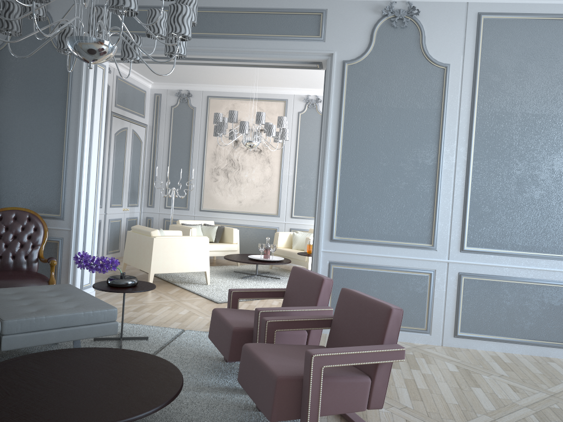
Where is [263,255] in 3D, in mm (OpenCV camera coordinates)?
(-231, 689, 6302)

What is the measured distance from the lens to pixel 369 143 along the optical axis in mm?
3847

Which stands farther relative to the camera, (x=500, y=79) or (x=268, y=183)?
(x=268, y=183)

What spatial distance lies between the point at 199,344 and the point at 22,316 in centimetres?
122

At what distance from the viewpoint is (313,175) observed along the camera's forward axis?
24.8 ft

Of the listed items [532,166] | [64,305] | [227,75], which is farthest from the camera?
[227,75]

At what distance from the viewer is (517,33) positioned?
3698 millimetres

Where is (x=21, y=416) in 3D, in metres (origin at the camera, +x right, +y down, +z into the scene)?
(-0.91, 0.75, 1.71)

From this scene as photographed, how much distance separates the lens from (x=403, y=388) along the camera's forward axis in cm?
286

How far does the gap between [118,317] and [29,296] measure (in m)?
1.09

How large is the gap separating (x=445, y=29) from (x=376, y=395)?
9.41ft

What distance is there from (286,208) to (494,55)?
14.3ft

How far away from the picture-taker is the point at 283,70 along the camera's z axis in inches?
255

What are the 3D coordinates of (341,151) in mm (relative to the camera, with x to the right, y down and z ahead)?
(474, -406, 3872)

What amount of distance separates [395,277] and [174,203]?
4341mm

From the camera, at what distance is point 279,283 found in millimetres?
5942

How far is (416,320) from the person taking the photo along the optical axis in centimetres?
381

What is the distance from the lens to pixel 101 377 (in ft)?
6.93

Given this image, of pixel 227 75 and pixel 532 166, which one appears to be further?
pixel 227 75

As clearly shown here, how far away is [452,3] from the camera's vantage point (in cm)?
376

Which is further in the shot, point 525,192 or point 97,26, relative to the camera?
point 525,192

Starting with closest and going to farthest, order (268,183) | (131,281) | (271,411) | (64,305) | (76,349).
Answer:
(271,411), (76,349), (64,305), (131,281), (268,183)

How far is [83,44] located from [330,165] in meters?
2.14
